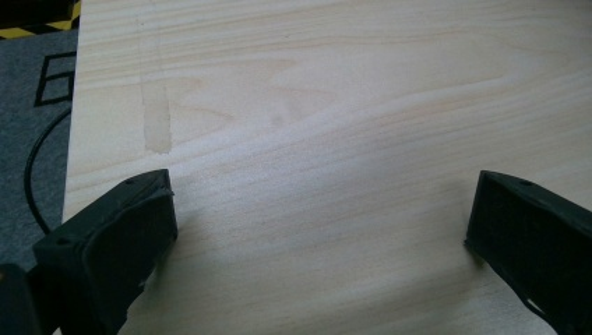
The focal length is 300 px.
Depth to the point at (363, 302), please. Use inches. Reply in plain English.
The z-distance from the camera to the point at (363, 302) is 3.4 inches.

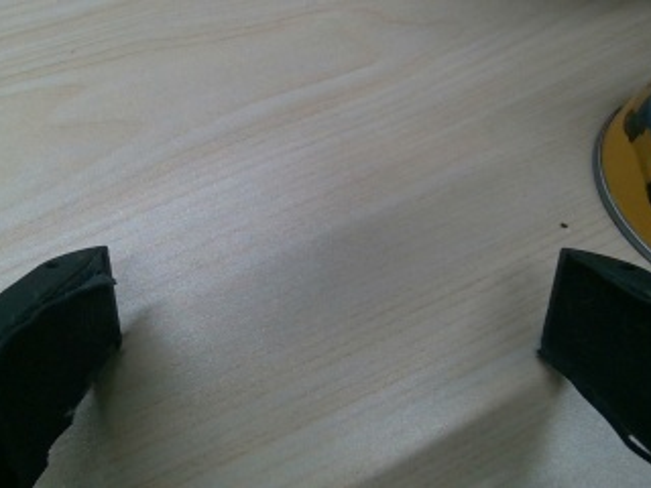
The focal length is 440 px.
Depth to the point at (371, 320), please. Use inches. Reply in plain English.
The z-distance from the camera to the point at (371, 320) is 3.9 inches.

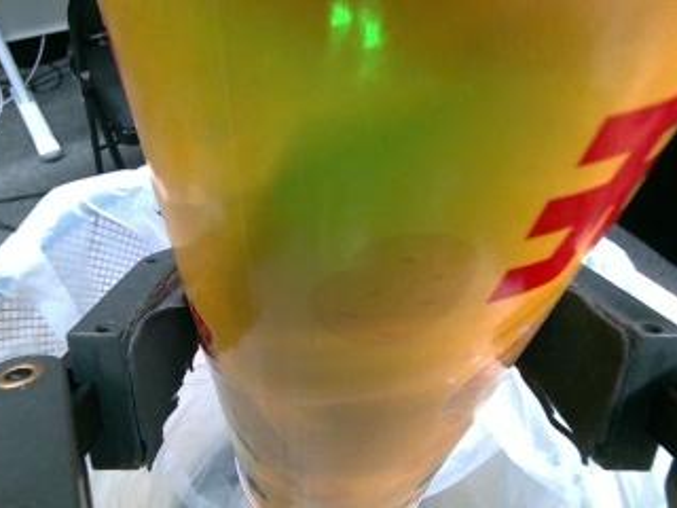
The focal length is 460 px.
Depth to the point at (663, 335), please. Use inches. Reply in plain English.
The z-distance from the camera to the point at (663, 335) is 2.8 inches.

